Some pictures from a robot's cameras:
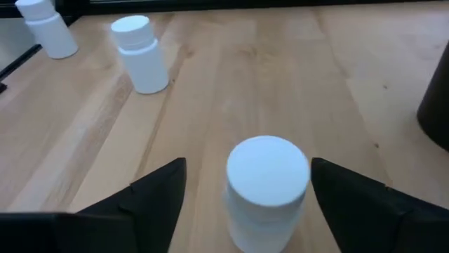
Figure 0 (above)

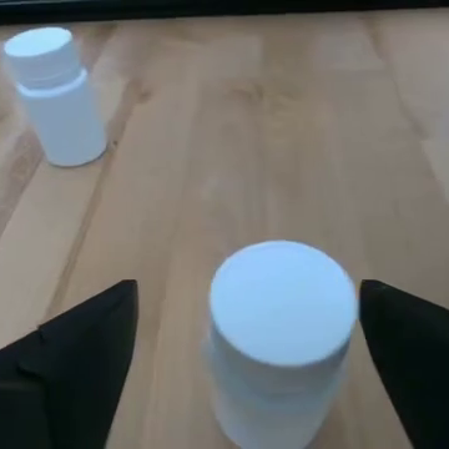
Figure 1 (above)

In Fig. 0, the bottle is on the left.
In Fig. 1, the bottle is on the left.
